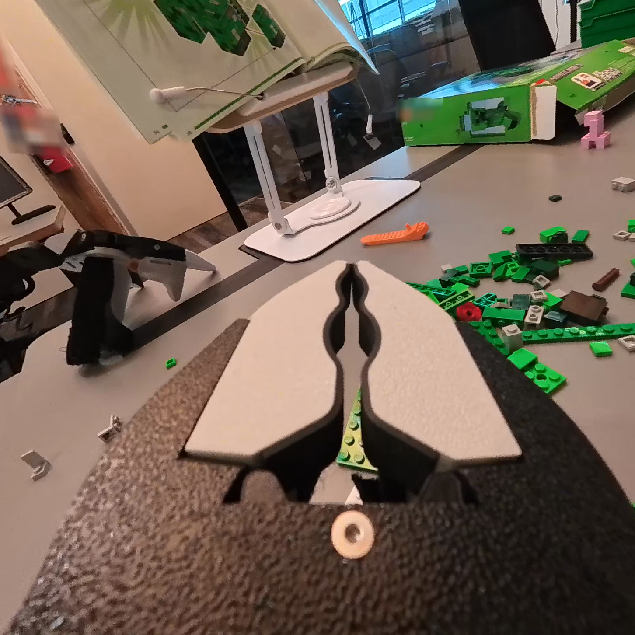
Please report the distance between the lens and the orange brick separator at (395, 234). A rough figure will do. approx. 14 in
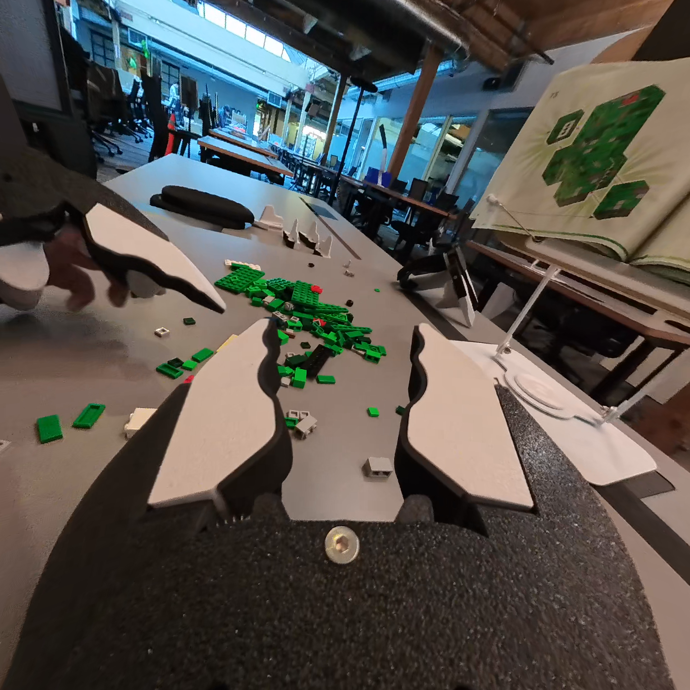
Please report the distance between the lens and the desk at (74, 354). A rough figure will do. approx. 8 in
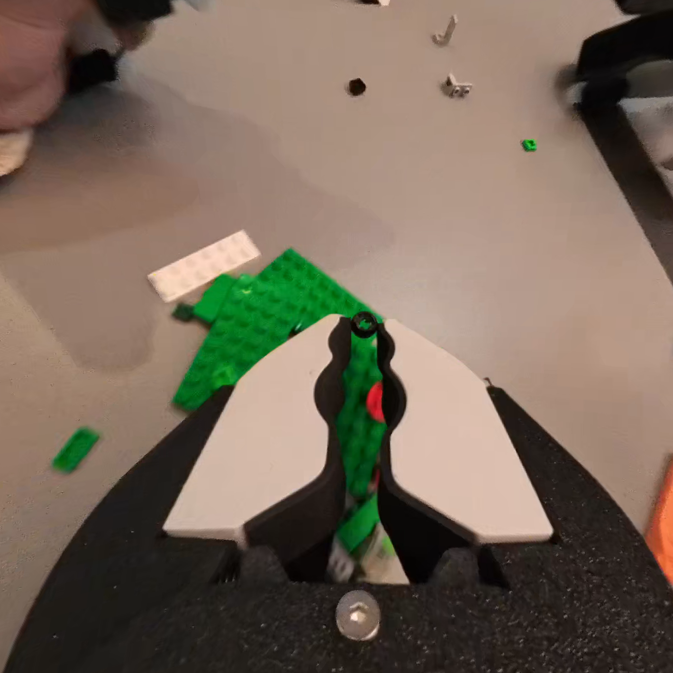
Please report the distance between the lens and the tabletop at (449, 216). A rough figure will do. approx. 9 in
